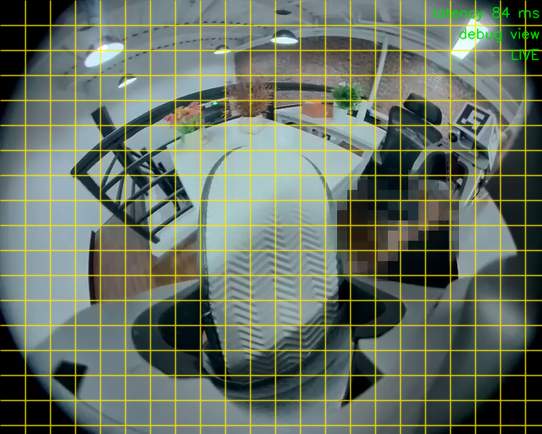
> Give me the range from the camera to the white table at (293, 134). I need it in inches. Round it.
~20 in
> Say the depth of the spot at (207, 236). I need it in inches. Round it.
~3 in
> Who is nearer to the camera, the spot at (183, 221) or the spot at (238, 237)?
The spot at (238, 237)
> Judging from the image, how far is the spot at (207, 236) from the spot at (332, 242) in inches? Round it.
~3 in
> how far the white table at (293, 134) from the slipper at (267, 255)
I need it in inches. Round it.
~23 in
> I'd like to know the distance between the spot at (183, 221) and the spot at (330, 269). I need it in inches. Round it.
~57 in
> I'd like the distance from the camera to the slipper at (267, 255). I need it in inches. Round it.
~3 in
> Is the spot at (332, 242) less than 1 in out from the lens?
No
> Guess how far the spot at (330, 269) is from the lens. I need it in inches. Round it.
~3 in
